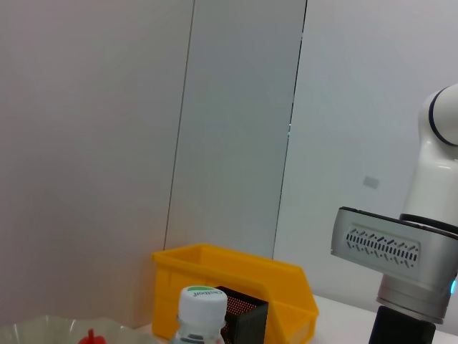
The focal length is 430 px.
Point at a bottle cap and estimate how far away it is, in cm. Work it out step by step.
Position in the image: (202, 297)
Edge pixels: (179, 304), (225, 309)
Apparent size = sqrt((225 - 179)^2 + (309 - 304)^2) = 46 px
Physical size ≈ 3.0 cm
Distance from the camera = focal length * physical size / apparent size = 430 * 3.0 / 46 = 28.0 cm
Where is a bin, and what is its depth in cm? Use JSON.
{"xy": [236, 276], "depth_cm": 56.2}
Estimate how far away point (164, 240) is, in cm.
68.4
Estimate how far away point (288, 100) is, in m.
0.976
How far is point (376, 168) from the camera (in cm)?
91.9
